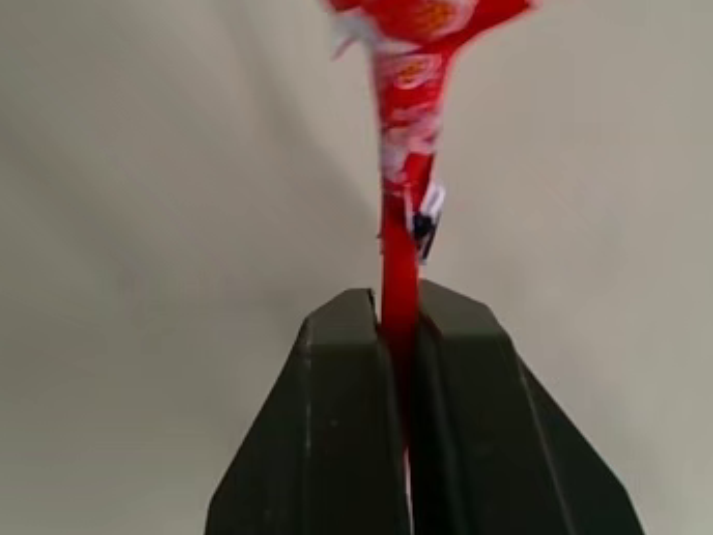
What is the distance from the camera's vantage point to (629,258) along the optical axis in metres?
0.113

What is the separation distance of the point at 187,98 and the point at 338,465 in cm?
6.3

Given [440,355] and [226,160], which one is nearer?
[440,355]

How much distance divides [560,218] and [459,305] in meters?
0.033

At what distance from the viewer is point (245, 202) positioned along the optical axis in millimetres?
109

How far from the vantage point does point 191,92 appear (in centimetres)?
10.9

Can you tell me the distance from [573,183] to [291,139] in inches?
1.52

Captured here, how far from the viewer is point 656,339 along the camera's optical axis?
11.4 centimetres

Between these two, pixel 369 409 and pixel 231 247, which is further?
pixel 231 247

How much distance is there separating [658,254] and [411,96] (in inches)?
2.16

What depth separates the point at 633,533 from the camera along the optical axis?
0.207 ft

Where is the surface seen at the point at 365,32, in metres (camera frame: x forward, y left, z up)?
(0.071, -0.001, 0.021)

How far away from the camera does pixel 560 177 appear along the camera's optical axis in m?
0.110

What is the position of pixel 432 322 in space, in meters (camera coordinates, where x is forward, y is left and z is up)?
(0.080, -0.007, -0.005)

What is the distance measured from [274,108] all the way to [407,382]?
4.5 cm

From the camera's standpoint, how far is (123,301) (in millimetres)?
108

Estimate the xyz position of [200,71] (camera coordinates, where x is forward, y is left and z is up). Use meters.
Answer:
(0.108, 0.021, 0.027)

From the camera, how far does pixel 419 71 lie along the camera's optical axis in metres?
0.074

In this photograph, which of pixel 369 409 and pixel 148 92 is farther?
pixel 148 92

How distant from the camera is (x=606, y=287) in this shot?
113 millimetres
